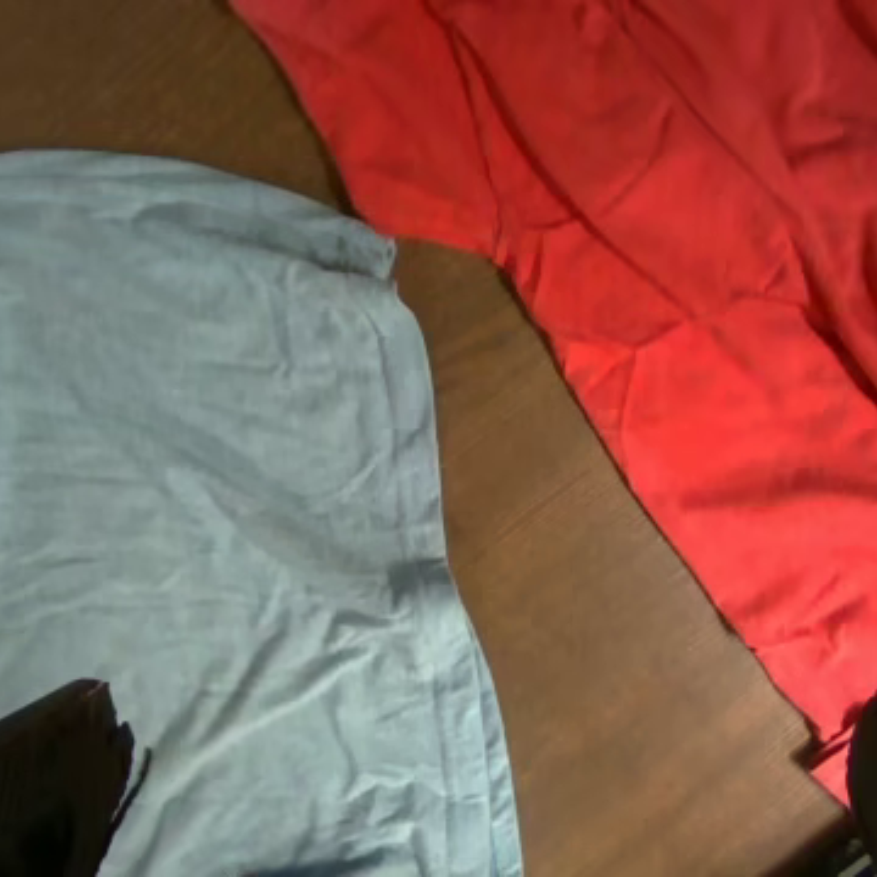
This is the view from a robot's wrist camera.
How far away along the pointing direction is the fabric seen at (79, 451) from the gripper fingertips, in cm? 26.2
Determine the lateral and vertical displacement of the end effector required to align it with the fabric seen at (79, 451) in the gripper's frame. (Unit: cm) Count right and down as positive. -19.3, 9.0
